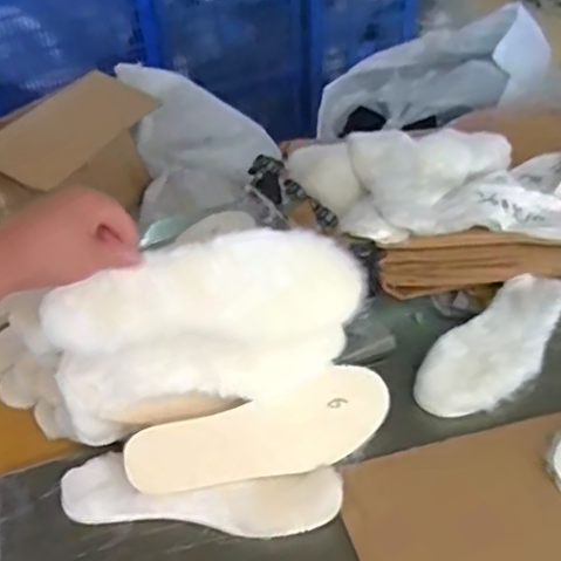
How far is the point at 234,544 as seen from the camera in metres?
0.60

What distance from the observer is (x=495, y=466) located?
0.64 m

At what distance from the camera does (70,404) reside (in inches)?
25.32

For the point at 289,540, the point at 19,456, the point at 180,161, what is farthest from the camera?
the point at 180,161

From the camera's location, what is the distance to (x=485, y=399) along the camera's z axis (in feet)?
2.35

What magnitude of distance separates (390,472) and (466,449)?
0.256 feet

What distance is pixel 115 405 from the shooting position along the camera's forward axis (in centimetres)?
63.0

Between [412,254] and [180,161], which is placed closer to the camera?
[412,254]

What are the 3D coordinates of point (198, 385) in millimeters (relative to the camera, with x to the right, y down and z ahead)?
(-79, 102, 632)

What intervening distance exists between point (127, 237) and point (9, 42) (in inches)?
77.72

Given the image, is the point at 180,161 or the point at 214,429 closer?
the point at 214,429

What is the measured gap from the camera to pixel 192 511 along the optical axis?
613mm

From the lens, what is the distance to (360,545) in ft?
1.96

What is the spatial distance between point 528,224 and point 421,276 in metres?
0.17

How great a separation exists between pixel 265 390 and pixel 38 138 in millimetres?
734

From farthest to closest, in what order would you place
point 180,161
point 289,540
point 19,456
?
point 180,161 > point 19,456 > point 289,540

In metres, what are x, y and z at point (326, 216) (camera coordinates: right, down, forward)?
(0.052, -0.073, 0.817)

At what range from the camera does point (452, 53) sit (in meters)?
1.59

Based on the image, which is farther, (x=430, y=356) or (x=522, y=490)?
(x=430, y=356)

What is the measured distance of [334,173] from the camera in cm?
97.2

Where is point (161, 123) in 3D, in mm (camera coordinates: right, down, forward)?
(-267, -340, 1524)

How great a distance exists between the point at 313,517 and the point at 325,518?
0.036 feet

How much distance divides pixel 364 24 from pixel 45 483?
249.0 centimetres
